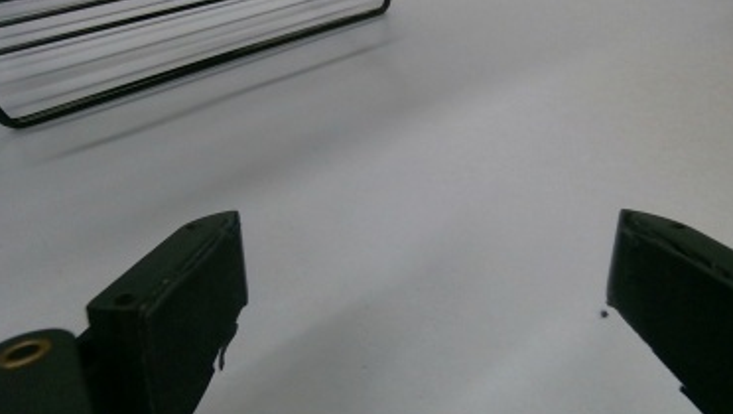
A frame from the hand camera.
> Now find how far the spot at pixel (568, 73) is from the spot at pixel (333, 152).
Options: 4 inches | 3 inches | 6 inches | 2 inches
6 inches
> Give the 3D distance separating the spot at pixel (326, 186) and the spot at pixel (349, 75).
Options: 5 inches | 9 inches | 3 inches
3 inches
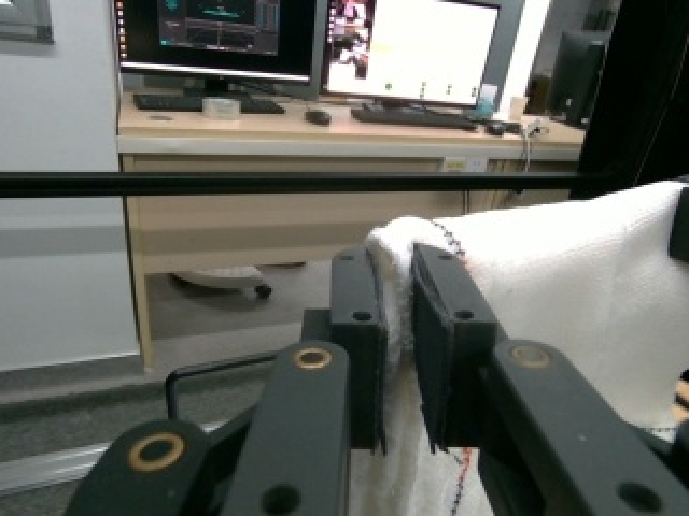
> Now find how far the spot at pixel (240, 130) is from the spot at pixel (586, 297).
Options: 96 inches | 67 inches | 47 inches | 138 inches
47 inches
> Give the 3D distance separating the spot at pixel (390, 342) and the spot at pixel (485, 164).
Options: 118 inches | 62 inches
62 inches
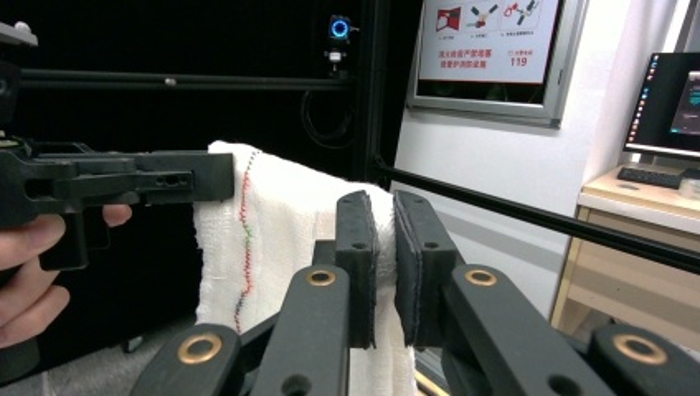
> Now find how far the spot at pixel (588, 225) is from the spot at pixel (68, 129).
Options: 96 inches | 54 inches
54 inches
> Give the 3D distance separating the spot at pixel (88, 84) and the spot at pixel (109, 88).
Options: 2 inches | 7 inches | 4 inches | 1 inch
2 inches
